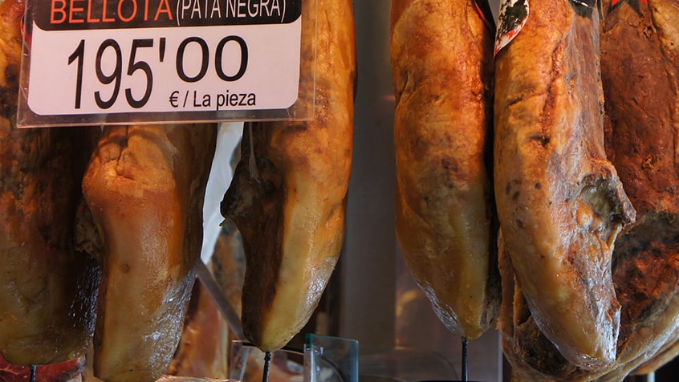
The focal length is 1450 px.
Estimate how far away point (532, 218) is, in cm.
136.5
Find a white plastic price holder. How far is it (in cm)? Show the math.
Position in the image: (172, 30)
Edge pixels: (27, 44), (313, 15)
Span in pixels = sqrt((313 - 27)^2 + (44 - 15)^2) = 287 px
Actual span ≈ 29.1 cm
Depth = focal length * actual span / span in pixels = 1450 * 29.1 / 287 = 147.0 cm
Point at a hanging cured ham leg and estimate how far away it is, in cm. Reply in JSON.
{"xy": [22, 160], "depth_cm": 151.6}
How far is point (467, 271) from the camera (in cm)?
144.0
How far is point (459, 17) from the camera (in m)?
1.471
